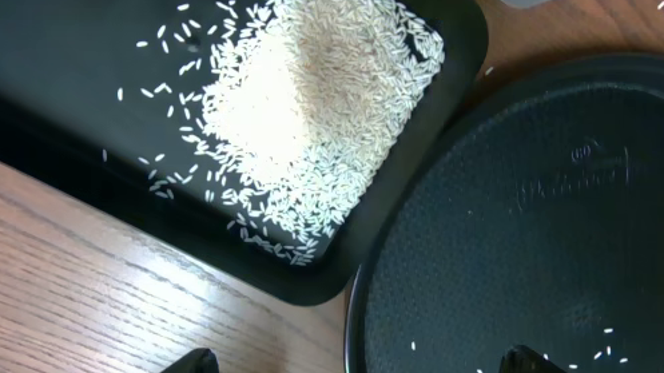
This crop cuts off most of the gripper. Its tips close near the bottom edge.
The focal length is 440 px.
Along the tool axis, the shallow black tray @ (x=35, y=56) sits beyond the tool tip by 16.5 centimeters.
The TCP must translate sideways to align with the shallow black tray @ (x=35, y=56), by 16.8 centimeters left.
